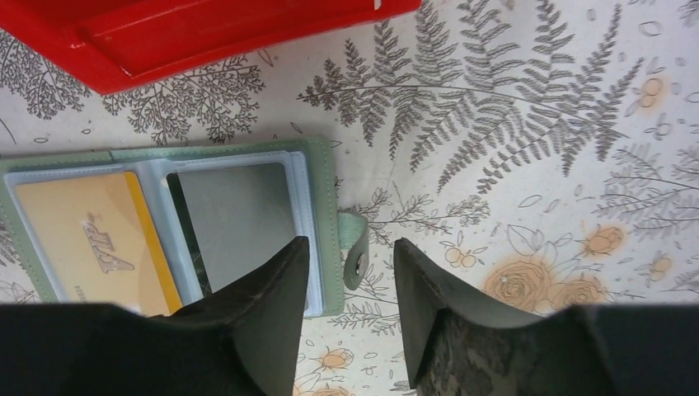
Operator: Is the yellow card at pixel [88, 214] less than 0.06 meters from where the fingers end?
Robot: No.
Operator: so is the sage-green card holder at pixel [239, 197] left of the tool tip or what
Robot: Yes.
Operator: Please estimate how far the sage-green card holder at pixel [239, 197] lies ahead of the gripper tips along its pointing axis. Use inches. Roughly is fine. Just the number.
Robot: 1
